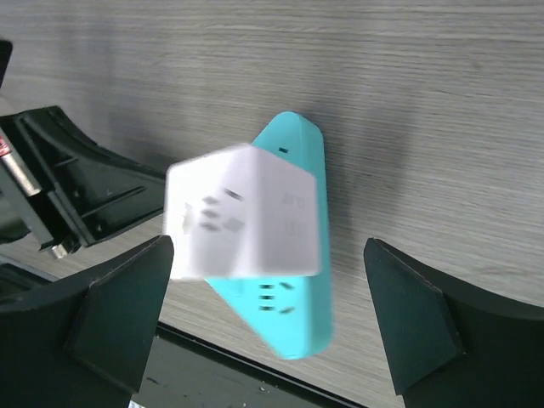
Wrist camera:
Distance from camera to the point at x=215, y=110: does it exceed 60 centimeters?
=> No.
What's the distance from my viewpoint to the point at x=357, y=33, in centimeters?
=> 21.3 centimeters.
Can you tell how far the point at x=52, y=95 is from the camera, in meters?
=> 0.324 meters.
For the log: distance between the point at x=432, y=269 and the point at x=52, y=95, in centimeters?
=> 36.9 centimeters.
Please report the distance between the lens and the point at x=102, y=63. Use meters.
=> 0.293 meters.
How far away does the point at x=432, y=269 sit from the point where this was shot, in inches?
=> 4.0 inches.
